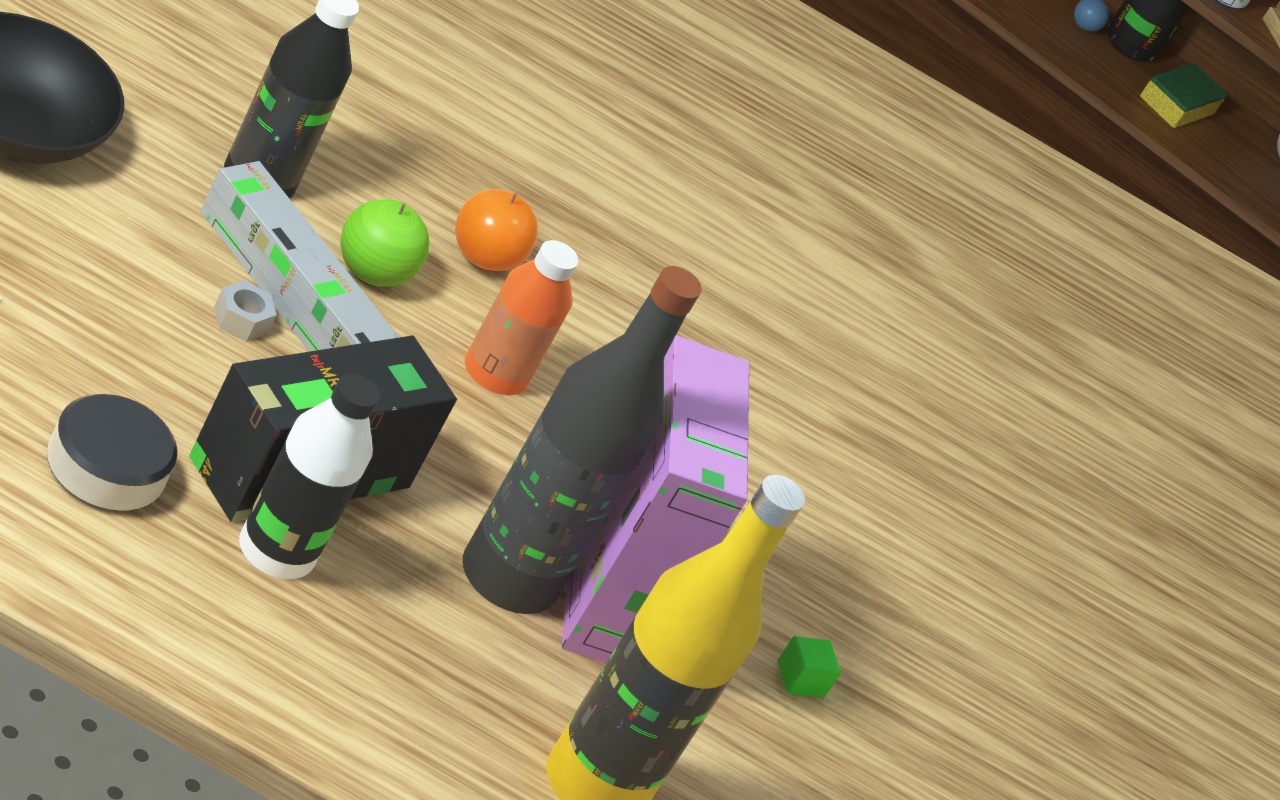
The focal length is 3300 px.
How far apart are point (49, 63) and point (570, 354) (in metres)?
0.461

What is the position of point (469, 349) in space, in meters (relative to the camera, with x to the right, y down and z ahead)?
(-0.131, -0.039, 2.528)

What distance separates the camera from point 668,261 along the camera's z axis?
272.8 centimetres

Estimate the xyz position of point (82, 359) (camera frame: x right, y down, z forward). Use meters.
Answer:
(-0.398, -0.029, 2.359)

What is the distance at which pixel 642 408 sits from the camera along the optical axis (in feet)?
7.361

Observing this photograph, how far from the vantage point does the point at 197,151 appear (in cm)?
257.5

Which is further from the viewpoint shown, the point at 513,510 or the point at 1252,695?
the point at 1252,695

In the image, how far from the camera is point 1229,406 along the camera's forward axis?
2.919 m

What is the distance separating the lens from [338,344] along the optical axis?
2437mm

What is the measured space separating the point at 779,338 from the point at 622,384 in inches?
19.72

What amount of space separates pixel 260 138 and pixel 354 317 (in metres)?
0.184

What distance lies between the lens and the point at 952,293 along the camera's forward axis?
2864mm

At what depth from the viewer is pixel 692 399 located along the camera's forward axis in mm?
2302

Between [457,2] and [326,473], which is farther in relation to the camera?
[457,2]

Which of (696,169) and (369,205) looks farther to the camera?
(696,169)

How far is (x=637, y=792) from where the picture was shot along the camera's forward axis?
7.322 feet

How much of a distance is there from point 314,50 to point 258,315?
0.208 m
